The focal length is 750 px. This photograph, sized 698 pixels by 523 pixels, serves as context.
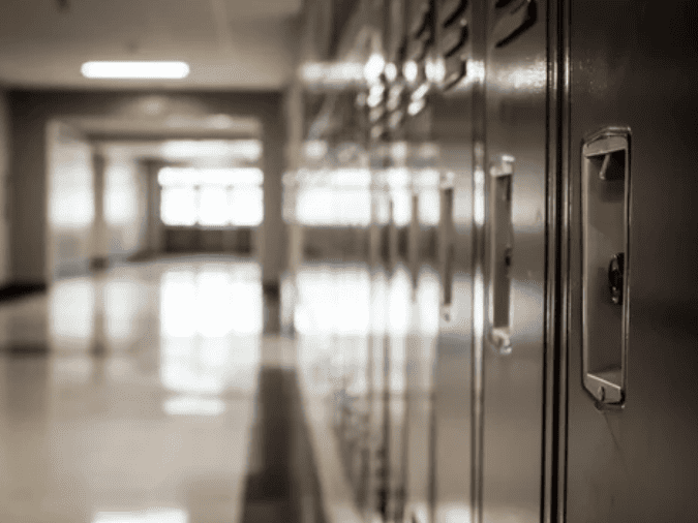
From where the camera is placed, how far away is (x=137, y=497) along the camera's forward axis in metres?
3.22

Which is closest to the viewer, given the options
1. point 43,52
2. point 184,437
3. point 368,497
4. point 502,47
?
point 502,47

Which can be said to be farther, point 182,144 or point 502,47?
point 182,144

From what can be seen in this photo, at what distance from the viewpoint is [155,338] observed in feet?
25.2

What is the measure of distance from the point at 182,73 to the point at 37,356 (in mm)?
4687

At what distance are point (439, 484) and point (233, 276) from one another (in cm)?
1536

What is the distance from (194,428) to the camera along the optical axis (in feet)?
14.2

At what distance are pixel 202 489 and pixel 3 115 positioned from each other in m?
11.9

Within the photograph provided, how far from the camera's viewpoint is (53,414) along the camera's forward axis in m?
4.60

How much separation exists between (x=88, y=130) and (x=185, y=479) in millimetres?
15398

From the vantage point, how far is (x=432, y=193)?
5.07 feet

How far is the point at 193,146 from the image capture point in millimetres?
20892

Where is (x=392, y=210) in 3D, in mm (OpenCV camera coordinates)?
(127, -149, 2192)

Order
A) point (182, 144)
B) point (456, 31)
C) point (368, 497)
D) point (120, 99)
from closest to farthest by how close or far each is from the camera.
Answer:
point (456, 31) → point (368, 497) → point (120, 99) → point (182, 144)

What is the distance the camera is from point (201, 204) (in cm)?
2938

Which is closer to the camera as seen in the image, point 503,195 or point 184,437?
point 503,195

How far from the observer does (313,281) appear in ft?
17.4

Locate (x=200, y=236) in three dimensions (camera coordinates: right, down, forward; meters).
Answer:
(-5.87, -1.00, 29.51)

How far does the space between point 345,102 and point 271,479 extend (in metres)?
1.76

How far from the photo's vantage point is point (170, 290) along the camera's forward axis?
13147 millimetres

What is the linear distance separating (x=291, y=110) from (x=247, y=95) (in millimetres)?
1995

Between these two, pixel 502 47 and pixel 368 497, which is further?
pixel 368 497

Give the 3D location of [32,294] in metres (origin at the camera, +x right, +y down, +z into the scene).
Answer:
(-5.26, 0.54, 12.39)
